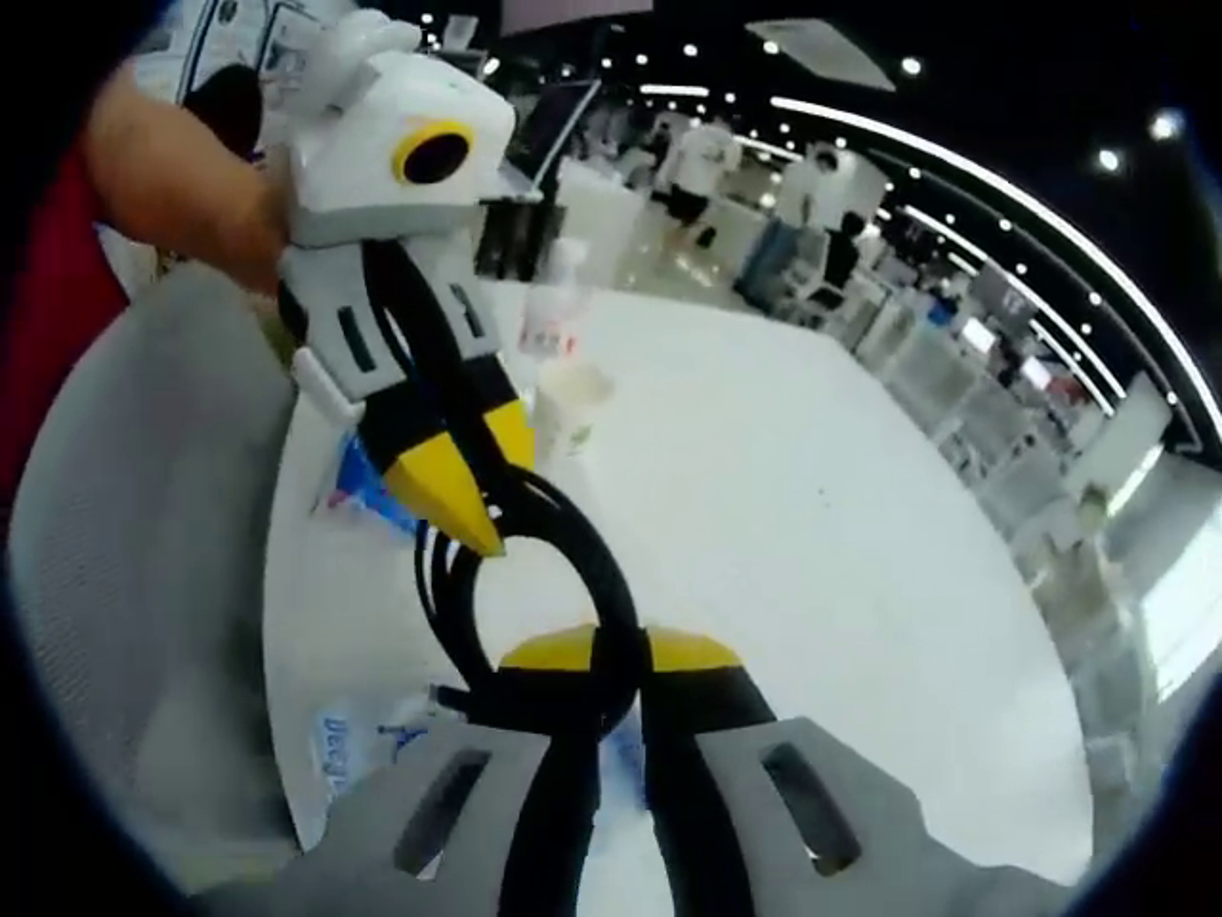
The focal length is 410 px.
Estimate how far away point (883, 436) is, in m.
0.70
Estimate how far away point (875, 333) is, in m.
3.15
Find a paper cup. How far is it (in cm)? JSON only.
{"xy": [569, 392], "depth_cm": 33.9}
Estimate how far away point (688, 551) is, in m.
0.36
